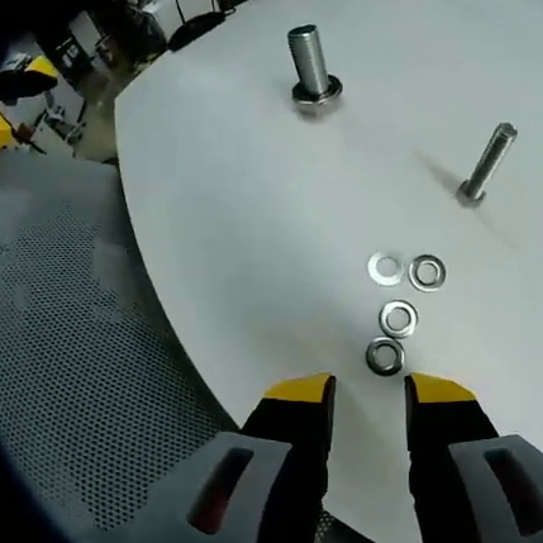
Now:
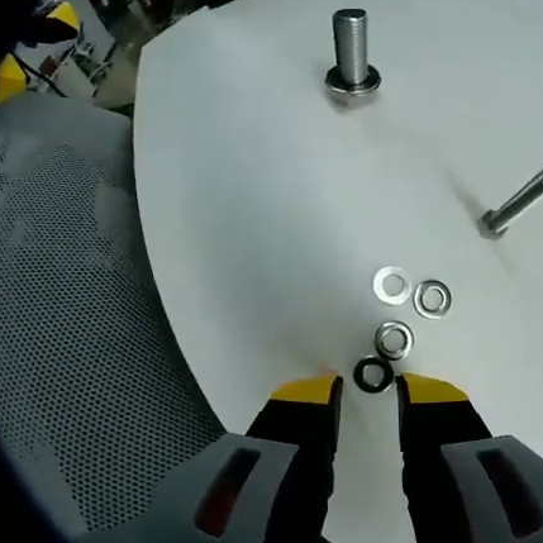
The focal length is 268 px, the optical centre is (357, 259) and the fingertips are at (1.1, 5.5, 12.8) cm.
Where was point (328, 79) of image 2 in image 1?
[294, 94]
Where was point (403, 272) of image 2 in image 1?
[393, 254]
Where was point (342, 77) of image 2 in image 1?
[306, 90]
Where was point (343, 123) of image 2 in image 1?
[313, 130]
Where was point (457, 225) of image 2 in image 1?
[436, 201]
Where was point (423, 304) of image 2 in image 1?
[420, 279]
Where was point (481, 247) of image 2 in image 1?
[464, 216]
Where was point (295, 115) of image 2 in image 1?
[269, 133]
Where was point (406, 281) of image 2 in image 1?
[399, 261]
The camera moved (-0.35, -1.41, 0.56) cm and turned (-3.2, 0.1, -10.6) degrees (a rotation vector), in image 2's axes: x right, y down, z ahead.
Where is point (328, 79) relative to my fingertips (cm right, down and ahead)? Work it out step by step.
Match in image 1: (294, 94)
Lens distortion: too large to triangulate
Depth ~ 14.4 cm
Right of the camera ~ -1.9 cm
Down from the camera ~ -11.7 cm
Offset = (right, down, depth) - fingertips = (-1.9, -11.7, 14.4) - (1.1, 5.5, 12.8) = (-3.0, -17.2, 1.6) cm
Between the fingers? no
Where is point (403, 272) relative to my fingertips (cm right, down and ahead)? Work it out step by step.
Match in image 1: (393, 254)
Lens distortion: small
With the camera's turn undone = (393, 254) rotated by (3.2, -0.1, 10.6) degrees = (394, 246)
Disparity in y = 246 - 272 = -26 px
Pixels from centre = 246 - 259 = -13 px
Depth = (focal length * move down - pixels from centre * move ahead) / disparity = (268 * (-1.41) - (-13) * 0.56) / (-26) = (-377.88 - (-7.28)) / (-26) = -370.6 / (-26) = 14.3 cm
Right of the camera = (x - centre x) * depth / focal length = (403 - 357) * 14.3 / 268 = 2.5 cm
Down from the camera = (y - centre y) * depth / focal length = (272 - 259) * 14.3 / 268 = 0.7 cm
Offset = (right, down, depth) - fingertips = (2.5, 0.7, 14.3) - (1.1, 5.5, 12.8) = (1.4, -4.8, 1.5) cm
Between the fingers? no
